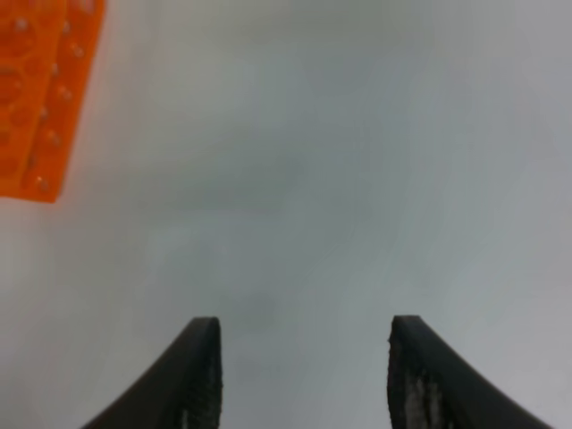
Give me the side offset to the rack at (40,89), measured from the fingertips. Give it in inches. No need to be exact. left by 6 in
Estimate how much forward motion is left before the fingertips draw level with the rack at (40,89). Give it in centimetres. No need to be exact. 28 cm
